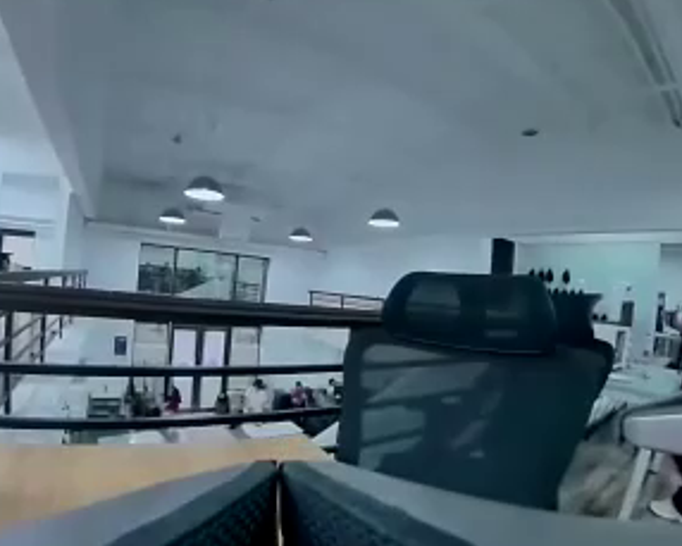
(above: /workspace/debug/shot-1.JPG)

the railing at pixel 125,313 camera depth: 0.91 metres
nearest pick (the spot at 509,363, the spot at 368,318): the spot at 509,363
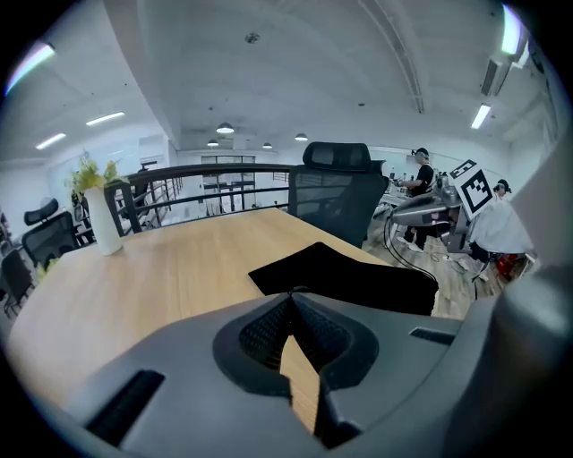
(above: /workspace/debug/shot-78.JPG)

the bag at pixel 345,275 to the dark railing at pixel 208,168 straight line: 1.01 metres
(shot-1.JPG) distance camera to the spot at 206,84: 3.56 metres
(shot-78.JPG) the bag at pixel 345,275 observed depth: 0.29 metres
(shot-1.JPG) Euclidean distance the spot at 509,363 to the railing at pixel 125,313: 0.98 metres
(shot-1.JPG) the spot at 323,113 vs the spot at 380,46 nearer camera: the spot at 380,46
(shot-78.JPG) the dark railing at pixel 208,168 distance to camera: 0.82 metres
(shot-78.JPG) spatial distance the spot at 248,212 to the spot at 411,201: 0.65 metres
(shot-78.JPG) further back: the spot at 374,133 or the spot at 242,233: the spot at 374,133
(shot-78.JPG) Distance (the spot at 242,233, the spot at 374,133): 5.46 metres
